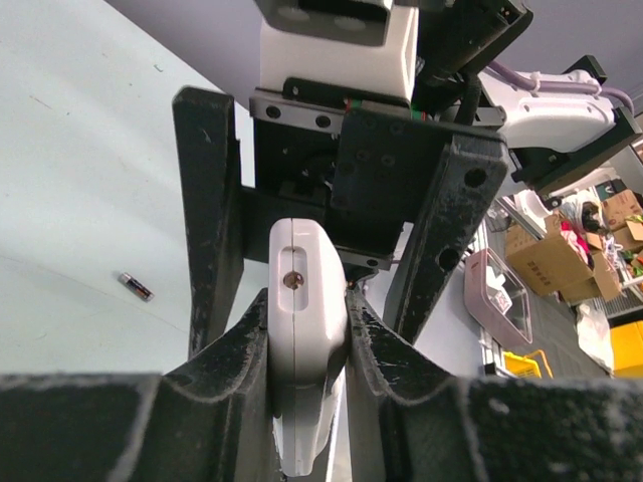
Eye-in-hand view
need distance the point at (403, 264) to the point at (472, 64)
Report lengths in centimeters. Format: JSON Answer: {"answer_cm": 13.5}
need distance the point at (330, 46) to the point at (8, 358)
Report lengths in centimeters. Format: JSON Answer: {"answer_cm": 40.9}
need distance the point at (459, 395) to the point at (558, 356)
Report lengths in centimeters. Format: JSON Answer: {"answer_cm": 367.8}
